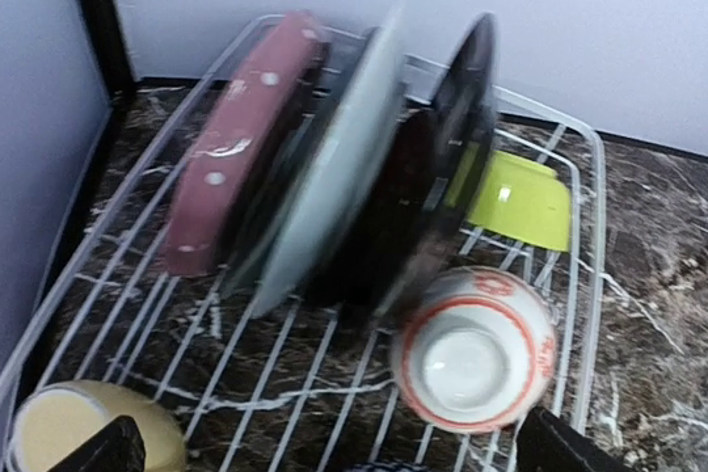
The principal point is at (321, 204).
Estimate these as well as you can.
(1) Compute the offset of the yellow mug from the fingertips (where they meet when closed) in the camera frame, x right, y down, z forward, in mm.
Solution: -127, 50, 72
